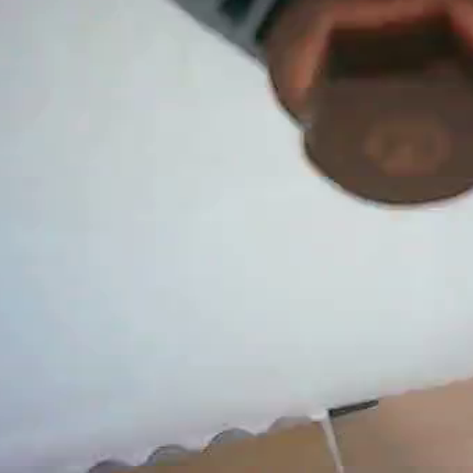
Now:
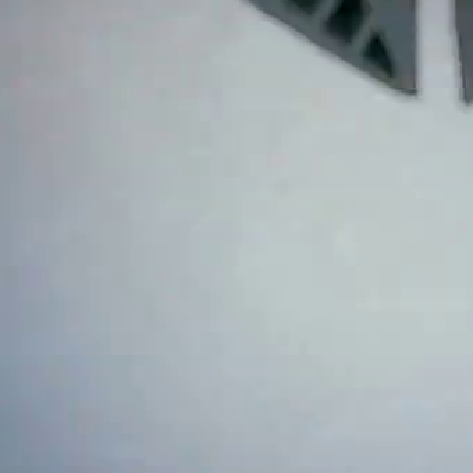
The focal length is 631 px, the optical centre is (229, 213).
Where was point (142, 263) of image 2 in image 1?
[209, 364]
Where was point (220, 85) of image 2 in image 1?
[255, 215]
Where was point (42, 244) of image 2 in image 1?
[136, 352]
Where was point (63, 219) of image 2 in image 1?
[149, 332]
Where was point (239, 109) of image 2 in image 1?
[271, 234]
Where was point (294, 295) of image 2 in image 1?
[319, 384]
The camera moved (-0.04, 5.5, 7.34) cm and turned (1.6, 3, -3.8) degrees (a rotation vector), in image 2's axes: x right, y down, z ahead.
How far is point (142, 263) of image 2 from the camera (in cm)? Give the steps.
Same point in image 1: (209, 364)
Lens distortion: small
Without the rotation = (209, 364) rotated by (-1.6, -3, 3.8) degrees = (165, 381)
Parallax in y = 381 - 263 = 118 px
Pixels from centre = 381 - 213 = 168 px
Depth = (focal length × move down - pixels from centre × move ahead) / parallax = (631 × 5.5 - 168 × 7.34) / 118 = (3470.5 - 1233.12) / 118 = 2237.38 / 118 = 19.0 cm
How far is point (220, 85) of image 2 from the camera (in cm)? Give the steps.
Same point in image 1: (255, 215)
Lens distortion: small
Without the rotation = (255, 215) rotated by (-1.6, -3, 3.8) degrees = (221, 233)
Parallax in y = 233 - 85 = 148 px
Pixels from centre = 233 - 213 = 20 px
Depth = (focal length × move down - pixels from centre × move ahead) / parallax = (631 × 5.5 - 20 × 7.34) / 148 = (3470.5 - 146.8) / 148 = 3323.7 / 148 = 22.5 cm
